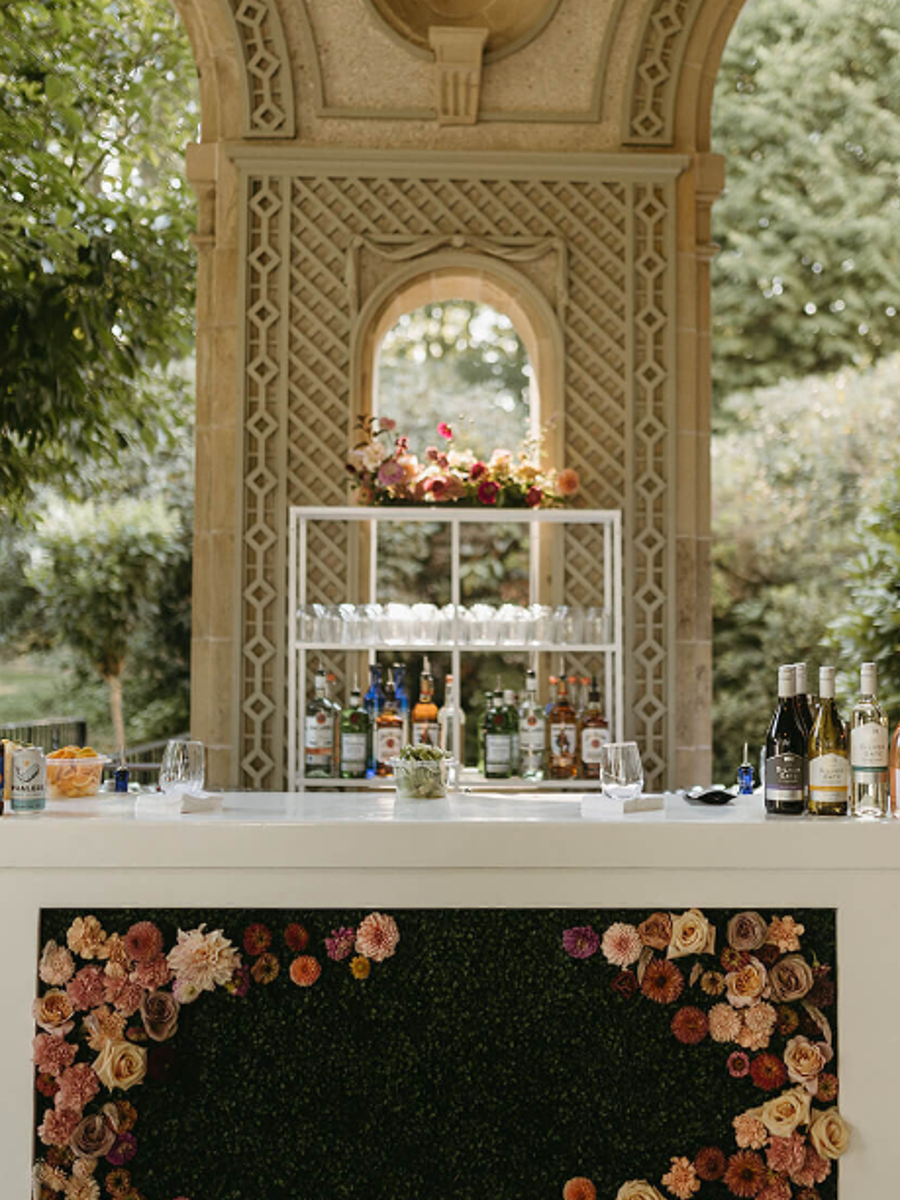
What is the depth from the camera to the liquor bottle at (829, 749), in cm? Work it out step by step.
Opposite edges: (829, 665), (828, 815)
Physical size across the line of sight ≈ 32.8 cm
Size in the image = √((829 - 828)² + (815 - 665)²) = 150 px
Focal length ≈ 1430 px
Distance from the camera = focal length · physical size / size in the image = 1430 · 32.8 / 150 = 312.7 cm
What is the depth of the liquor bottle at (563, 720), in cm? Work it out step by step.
Opposite edges: (560, 676), (563, 779)
Physical size across the line of sight ≈ 35.5 cm
Size in the image = √((563 - 560)² + (779 - 676)²) = 103 px
Distance from the camera = focal length · physical size / size in the image = 1430 · 35.5 / 103 = 492.9 cm
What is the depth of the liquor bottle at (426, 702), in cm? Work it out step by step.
Opposite edges: (426, 655), (426, 744)
Physical size across the line of sight ≈ 29.2 cm
Size in the image = 744 - 655 = 89 px
Distance from the camera = focal length · physical size / size in the image = 1430 · 29.2 / 89 = 469.2 cm
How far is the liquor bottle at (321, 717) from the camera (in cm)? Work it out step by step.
Opposite edges: (320, 669), (319, 777)
Physical size across the line of sight ≈ 36.3 cm
Size in the image = √((320 - 319)² + (777 - 669)²) = 108 px
Distance from the camera = focal length · physical size / size in the image = 1430 · 36.3 / 108 = 480.6 cm
